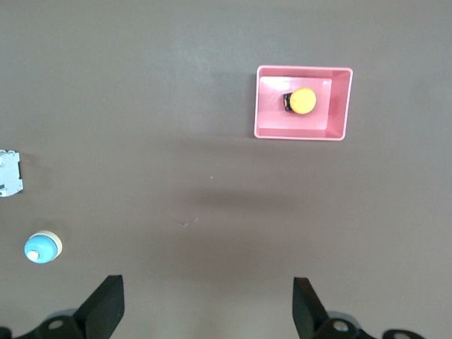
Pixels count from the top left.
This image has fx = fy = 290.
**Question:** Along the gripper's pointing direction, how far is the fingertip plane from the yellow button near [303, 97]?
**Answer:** approximately 11.3 inches

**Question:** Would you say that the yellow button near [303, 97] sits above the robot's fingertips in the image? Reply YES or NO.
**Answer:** YES

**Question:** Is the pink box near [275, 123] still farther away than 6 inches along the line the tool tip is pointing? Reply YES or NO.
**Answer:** YES

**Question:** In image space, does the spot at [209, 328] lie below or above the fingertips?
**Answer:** below

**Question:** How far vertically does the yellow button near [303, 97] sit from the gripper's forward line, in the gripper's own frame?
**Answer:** up 6.0 inches

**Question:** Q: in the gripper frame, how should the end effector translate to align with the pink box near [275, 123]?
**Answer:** right 3.8 inches, up 4.7 inches

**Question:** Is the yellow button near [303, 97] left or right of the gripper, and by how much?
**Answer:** right 4.9 inches

